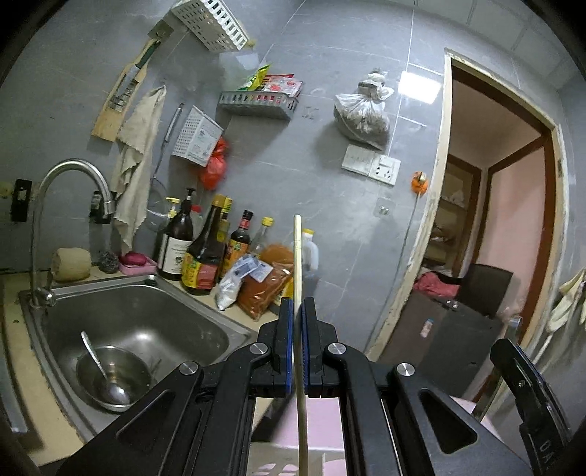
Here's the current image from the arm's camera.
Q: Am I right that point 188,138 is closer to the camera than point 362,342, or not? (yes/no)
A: Yes.
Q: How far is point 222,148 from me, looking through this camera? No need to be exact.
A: 0.67 metres.
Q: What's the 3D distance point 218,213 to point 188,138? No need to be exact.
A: 0.25 metres.
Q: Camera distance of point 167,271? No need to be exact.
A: 0.55 metres.
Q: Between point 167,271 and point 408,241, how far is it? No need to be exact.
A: 0.70 metres.
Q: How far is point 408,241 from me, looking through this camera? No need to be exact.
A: 0.61 metres.
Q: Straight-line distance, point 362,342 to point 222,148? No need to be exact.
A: 0.78 metres.
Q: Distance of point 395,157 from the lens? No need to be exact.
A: 0.61 metres.
